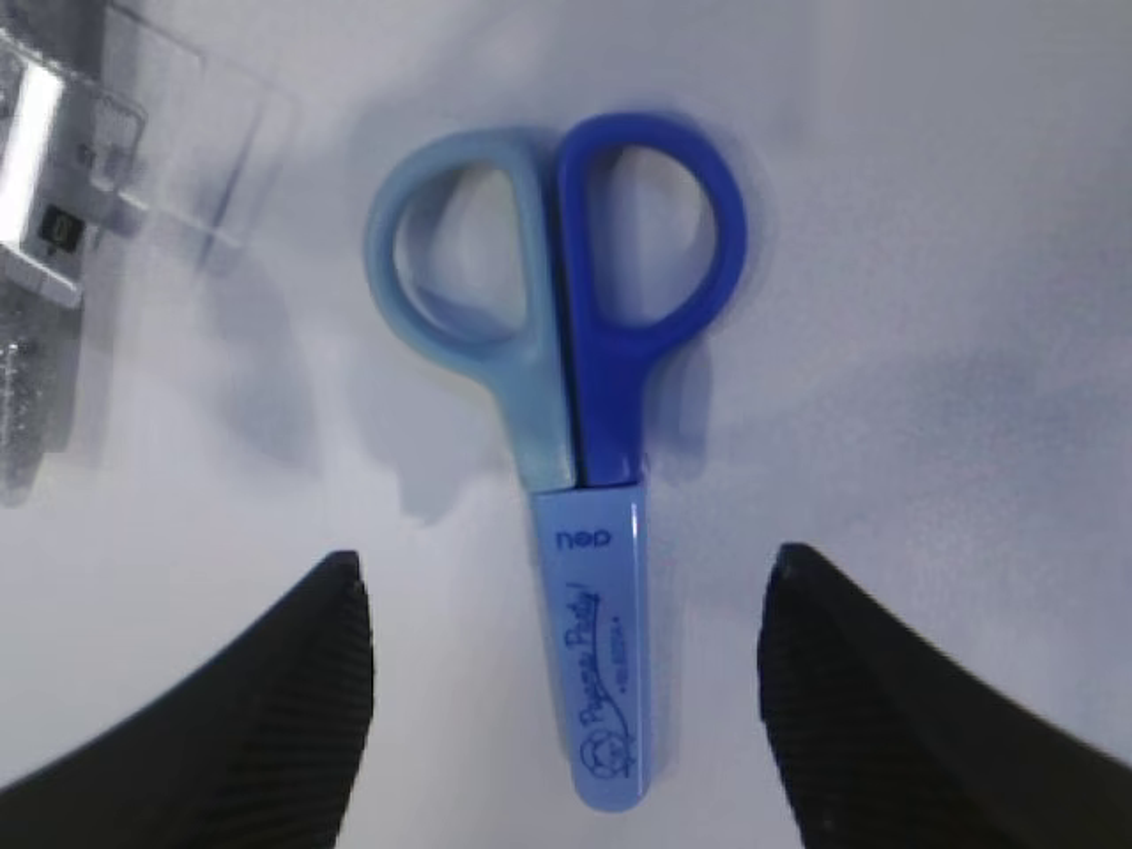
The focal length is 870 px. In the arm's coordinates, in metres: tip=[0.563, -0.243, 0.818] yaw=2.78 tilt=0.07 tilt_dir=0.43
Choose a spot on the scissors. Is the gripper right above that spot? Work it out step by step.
Scissors: at (568, 379)
Spot straight below the gripper: (564, 504)
Offset right in the picture: about 0.001 m
Offset up in the picture: about 0.020 m
Picture right, in the arm's axes = (cos(yaw), sin(yaw)) = (cos(2.78), sin(2.78)) = (-0.935, 0.354)
Picture up, in the arm's axes = (-sin(yaw), cos(yaw)) = (-0.354, -0.935)
Move = offset right * picture right + offset up * picture up = 0.001 * (-0.935, 0.354) + 0.020 * (-0.354, -0.935) = (-0.008, -0.018) m
Goal = tip + move = (0.563, -0.243) + (-0.008, -0.018) = (0.555, -0.261) m
Distance to move = sqrt((-0.008)^2 + (-0.018)^2) = 0.01970 m
Lined up (within 0.02 m)? 0.01970 < 0.02, so yes
